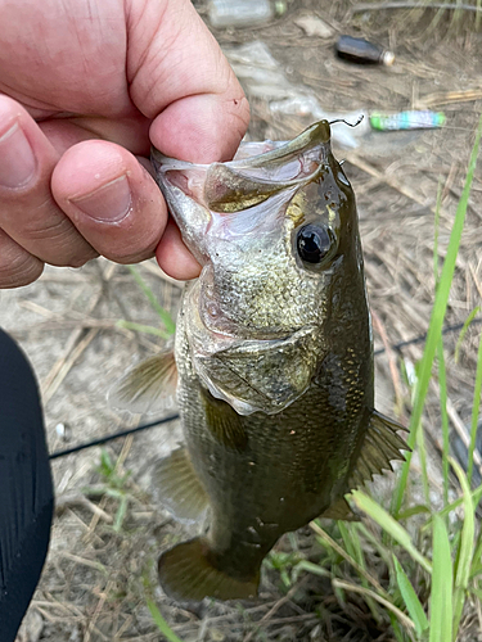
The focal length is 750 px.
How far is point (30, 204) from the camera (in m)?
0.271
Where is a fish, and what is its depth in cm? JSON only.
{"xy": [262, 360], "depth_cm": 29.0}
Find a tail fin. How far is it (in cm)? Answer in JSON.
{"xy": [199, 575], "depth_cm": 35.3}
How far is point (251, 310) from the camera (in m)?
0.283
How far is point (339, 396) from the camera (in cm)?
29.6
